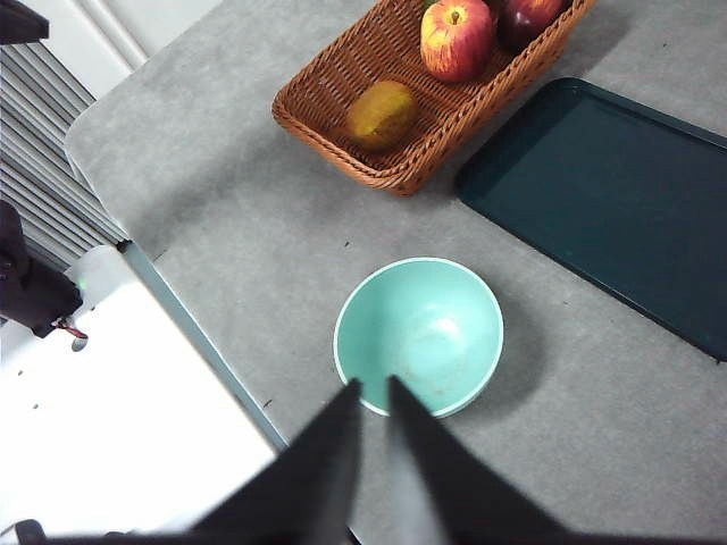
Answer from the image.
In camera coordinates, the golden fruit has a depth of 18 inches.
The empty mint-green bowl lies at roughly 16 inches from the camera.
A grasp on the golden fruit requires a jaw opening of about 3 inches.
